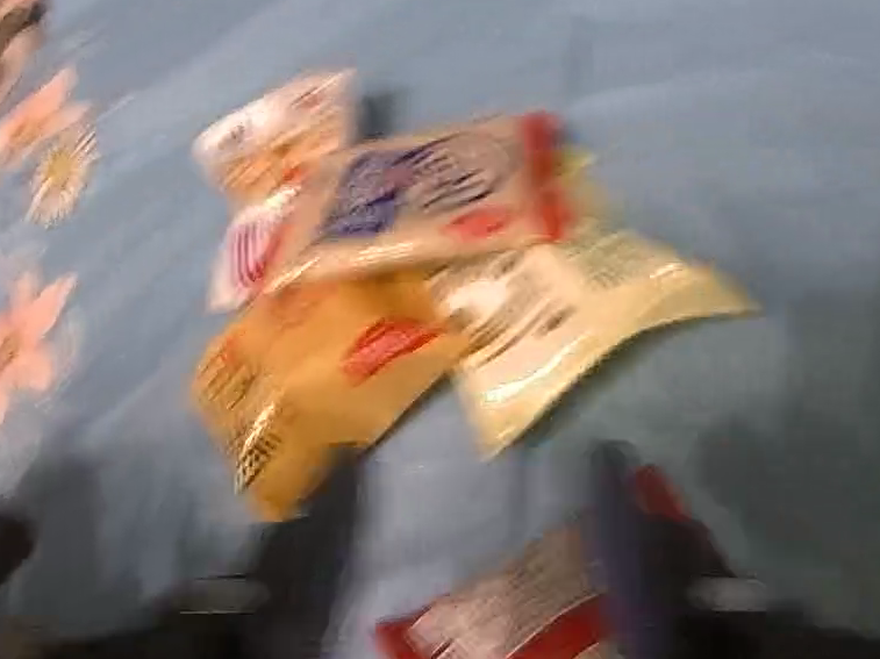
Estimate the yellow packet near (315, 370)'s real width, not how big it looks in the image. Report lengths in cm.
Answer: 7.6 cm.
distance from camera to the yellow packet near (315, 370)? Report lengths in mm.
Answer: 192 mm.
